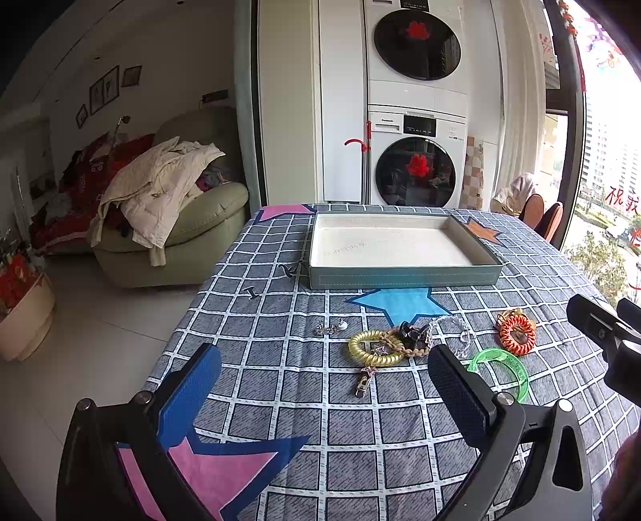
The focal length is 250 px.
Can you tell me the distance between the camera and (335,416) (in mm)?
182

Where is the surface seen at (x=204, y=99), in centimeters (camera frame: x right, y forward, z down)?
(-101.7, 155.1, -150.3)

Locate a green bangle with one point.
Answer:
(507, 370)

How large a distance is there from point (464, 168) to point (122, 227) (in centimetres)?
189.4

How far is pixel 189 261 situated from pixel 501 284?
3.722 feet

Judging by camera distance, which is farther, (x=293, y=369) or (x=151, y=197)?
(x=151, y=197)

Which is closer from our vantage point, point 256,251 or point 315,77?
point 256,251

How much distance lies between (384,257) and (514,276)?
0.24 m

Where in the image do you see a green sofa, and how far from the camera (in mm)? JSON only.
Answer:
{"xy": [180, 240], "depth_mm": 956}

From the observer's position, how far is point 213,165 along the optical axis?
1146mm

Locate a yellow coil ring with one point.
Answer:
[374, 347]

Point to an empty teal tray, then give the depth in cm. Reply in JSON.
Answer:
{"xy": [400, 276], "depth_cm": 31.1}

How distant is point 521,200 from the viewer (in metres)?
0.87

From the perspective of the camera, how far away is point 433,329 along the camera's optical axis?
10.13 inches

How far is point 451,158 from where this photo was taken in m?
1.20

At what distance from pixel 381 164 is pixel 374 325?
126.2 cm

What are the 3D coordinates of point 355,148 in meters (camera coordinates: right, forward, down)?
(0.185, 1.296, -0.731)

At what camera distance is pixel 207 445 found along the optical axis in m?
0.15

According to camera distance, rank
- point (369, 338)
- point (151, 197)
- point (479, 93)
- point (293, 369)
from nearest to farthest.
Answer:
point (293, 369) → point (369, 338) → point (151, 197) → point (479, 93)

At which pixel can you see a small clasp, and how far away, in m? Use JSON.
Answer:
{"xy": [362, 382], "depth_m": 0.210}

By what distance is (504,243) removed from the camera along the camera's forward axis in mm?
443

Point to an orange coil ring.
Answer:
(516, 333)

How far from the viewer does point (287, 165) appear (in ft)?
3.64
